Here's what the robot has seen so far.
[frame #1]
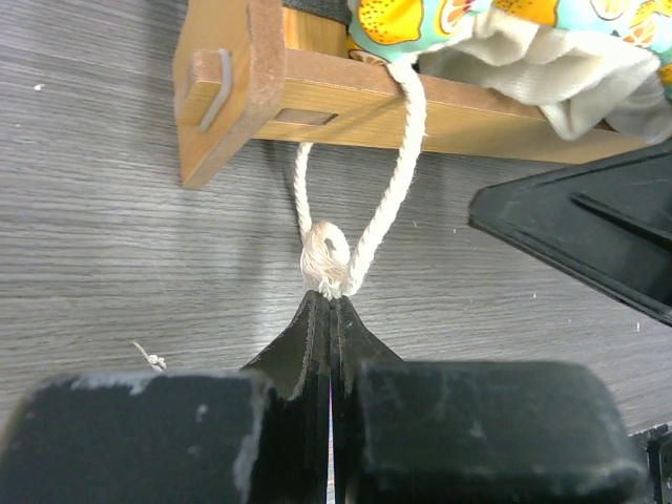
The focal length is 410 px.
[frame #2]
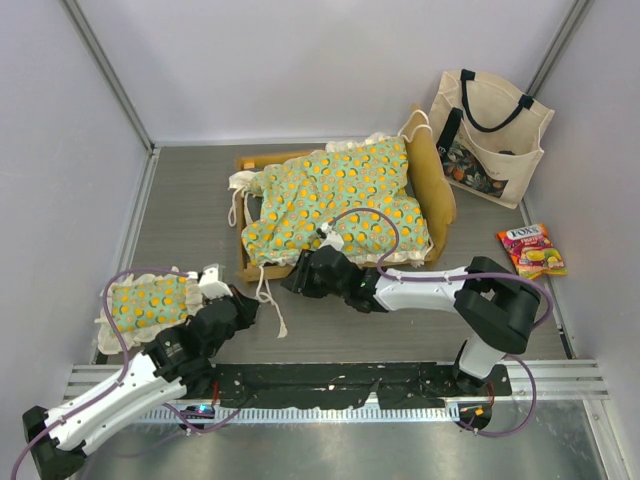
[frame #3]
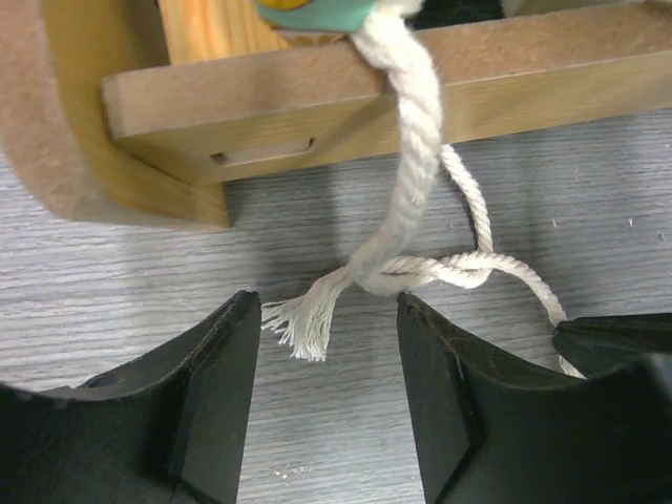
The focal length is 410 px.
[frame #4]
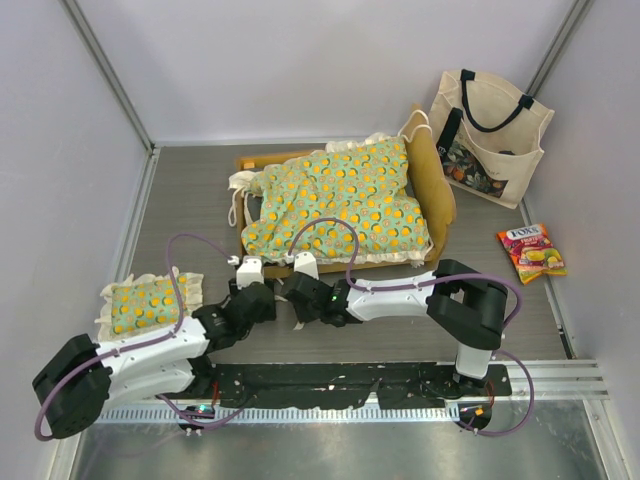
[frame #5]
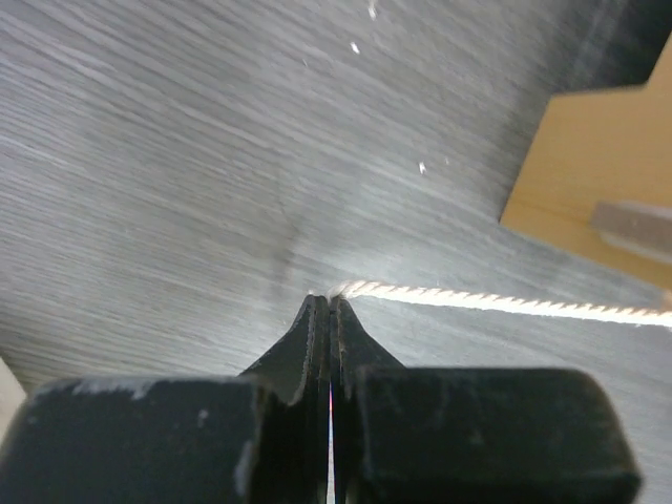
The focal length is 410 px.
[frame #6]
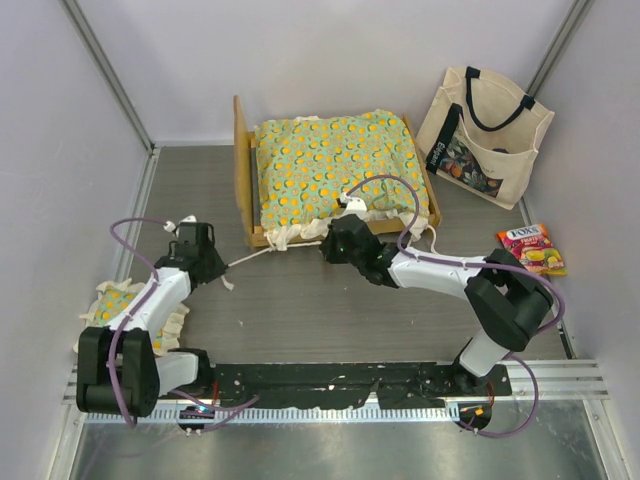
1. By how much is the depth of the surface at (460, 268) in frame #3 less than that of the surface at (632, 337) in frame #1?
8.6 inches
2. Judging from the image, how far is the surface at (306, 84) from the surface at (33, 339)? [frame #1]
5.7 inches
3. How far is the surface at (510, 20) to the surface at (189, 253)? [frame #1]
6.1 inches
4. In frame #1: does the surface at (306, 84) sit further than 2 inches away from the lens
yes
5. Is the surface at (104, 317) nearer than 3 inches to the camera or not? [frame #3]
no
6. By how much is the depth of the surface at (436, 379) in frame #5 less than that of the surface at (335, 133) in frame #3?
1.9 inches
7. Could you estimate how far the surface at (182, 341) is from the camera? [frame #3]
3.8 inches
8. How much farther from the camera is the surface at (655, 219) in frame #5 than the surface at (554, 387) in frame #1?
3.2 inches
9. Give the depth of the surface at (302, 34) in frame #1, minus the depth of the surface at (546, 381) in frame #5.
4.1 inches
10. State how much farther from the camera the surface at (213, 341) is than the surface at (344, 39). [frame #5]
1.0 inches
